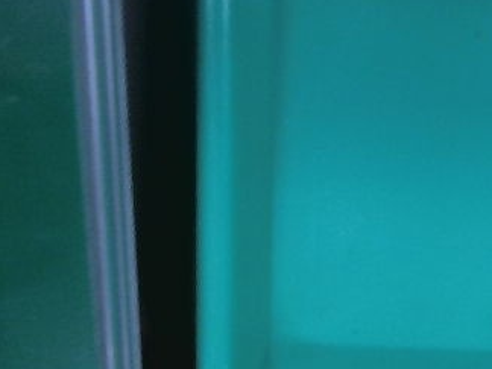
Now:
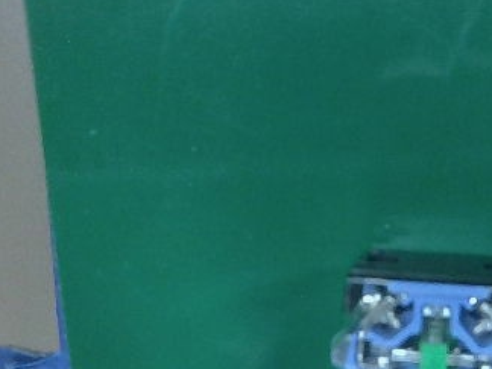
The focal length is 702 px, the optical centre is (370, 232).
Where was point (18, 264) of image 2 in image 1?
out of view
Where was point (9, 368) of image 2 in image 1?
out of view
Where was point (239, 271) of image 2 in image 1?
out of view
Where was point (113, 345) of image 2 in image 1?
out of view
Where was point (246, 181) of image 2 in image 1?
out of view
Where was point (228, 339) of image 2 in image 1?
out of view
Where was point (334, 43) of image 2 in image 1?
out of view
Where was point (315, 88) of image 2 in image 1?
out of view
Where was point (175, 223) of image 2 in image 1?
out of view
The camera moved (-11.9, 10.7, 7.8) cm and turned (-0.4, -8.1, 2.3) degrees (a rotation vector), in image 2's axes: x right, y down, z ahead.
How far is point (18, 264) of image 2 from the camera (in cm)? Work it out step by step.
Match in image 1: out of view, so can't triangulate
Estimated depth ≈ 23.2 cm
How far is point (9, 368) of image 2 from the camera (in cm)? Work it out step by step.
Match in image 1: out of view, so can't triangulate
Estimated depth ≈ 24.0 cm
